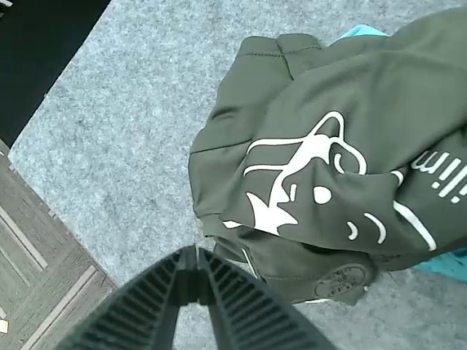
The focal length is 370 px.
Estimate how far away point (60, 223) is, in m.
1.183
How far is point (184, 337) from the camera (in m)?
0.303
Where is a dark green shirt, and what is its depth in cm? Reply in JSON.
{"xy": [341, 176], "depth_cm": 18.8}
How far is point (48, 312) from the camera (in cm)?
116.4
